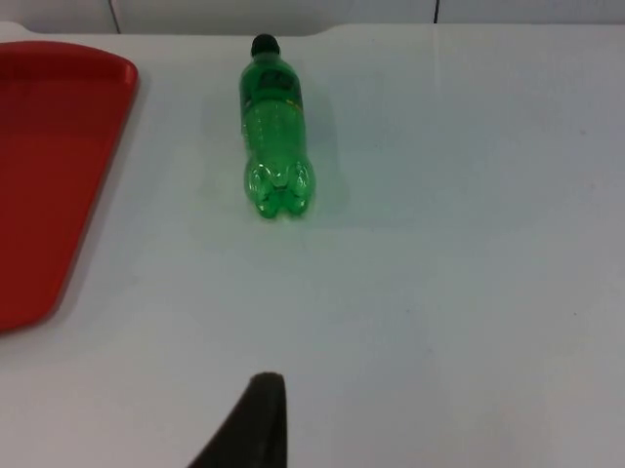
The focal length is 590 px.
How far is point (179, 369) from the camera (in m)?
0.433
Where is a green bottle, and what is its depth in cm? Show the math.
Location: (278, 171)
Opposite edges: (242, 128), (304, 122)
Apparent span = √((304 − 242)² + (128 − 122)²) = 62 px
Actual span ≈ 5.7 cm
Depth = focal length × actual span ÷ apparent span = 590 × 5.7 ÷ 62 = 54.2 cm
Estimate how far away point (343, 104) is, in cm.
62.8
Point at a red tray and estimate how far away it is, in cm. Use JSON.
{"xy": [65, 93], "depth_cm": 65.3}
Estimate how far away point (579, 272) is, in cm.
47.4
